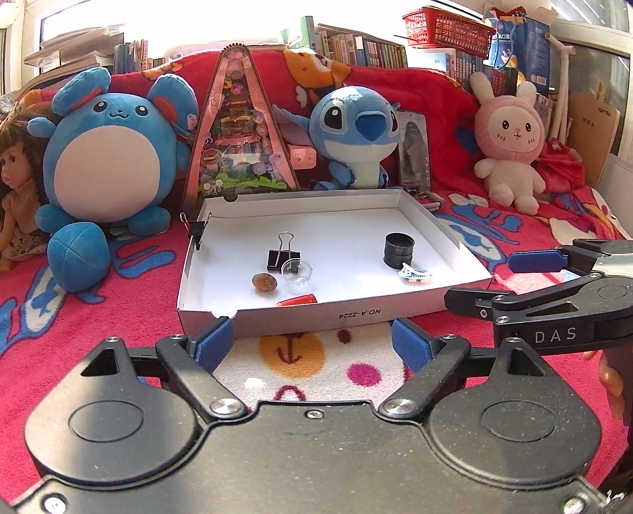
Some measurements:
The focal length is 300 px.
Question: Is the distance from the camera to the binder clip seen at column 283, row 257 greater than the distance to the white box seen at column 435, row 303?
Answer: yes

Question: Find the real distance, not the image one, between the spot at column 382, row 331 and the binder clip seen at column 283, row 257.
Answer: 0.127 metres

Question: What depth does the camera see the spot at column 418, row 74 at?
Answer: 0.479 metres

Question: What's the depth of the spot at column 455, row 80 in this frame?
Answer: 0.481 metres

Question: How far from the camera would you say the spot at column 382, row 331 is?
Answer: 0.250 metres

